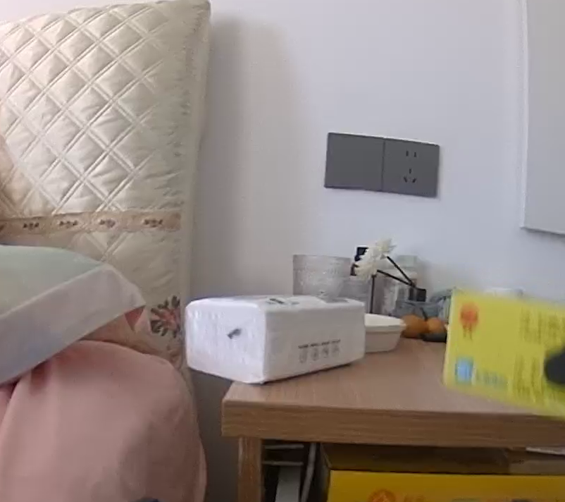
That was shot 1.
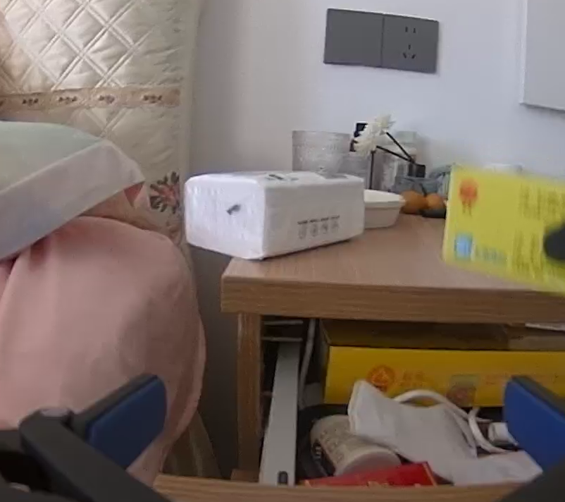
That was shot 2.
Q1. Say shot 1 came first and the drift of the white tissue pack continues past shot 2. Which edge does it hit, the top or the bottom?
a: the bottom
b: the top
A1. b: the top

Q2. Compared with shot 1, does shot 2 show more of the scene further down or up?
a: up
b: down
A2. b: down

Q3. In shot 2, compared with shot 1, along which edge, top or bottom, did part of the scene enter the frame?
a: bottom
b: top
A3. a: bottom

